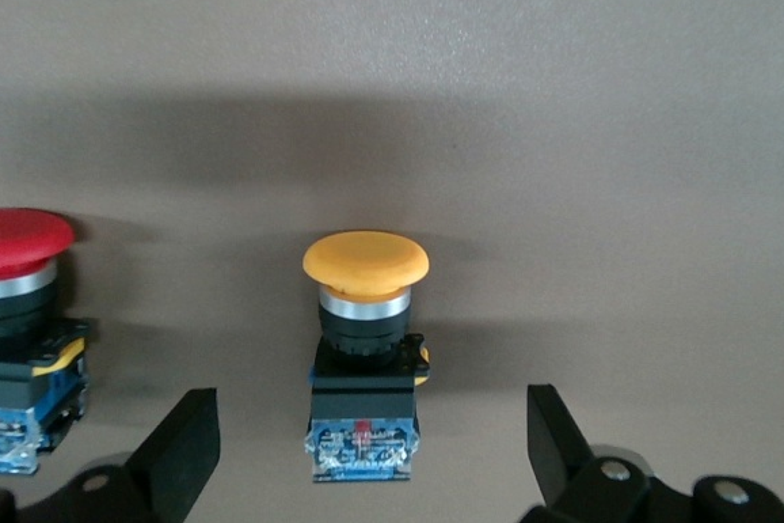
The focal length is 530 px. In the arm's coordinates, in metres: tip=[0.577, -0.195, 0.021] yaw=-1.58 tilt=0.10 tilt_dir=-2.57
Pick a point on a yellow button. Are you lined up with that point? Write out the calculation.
Yellow button: at (366, 345)
Spot straight below the gripper: (372, 390)
Offset right in the picture ≈ -0.002 m
Offset up in the picture ≈ 0.014 m
Picture right, in the arm's axes = (cos(yaw), sin(yaw)) = (cos(-1.58), sin(-1.58)) = (-0.009, -1.000)
Picture up, in the arm's axes = (-sin(yaw), cos(yaw)) = (1.000, -0.009)
Move = offset right × picture right + offset up × picture up = -0.002 × (-0.009, -1.000) + 0.014 × (1.000, -0.009) = (0.014, 0.002) m
Goal = tip + move = (0.577, -0.195) + (0.014, 0.002) = (0.591, -0.193) m
Distance to move = √(0.014² + 0.002²) = 0.014 m
Lined up (within 0.02 m)? 0.014 < 0.02, so yes
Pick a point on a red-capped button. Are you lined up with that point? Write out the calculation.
Red-capped button: at (11, 310)
Spot straight below the gripper: (372, 390)
Offset right in the picture ≈ -0.108 m
Offset up in the picture ≈ 0.031 m
Picture right, in the arm's axes = (cos(yaw), sin(yaw)) = (cos(-1.58), sin(-1.58)) = (-0.009, -1.000)
Picture up, in the arm's axes = (-sin(yaw), cos(yaw)) = (1.000, -0.009)
Move = offset right × picture right + offset up × picture up = -0.108 × (-0.009, -1.000) + 0.031 × (1.000, -0.009) = (0.032, 0.108) m
Goal = tip + move = (0.577, -0.195) + (0.032, 0.108) = (0.609, -0.087) m
Distance to move = √(0.032² + 0.108²) = 0.113 m
Lined up (within 0.02 m)? 0.113 ≥ 0.02, so no
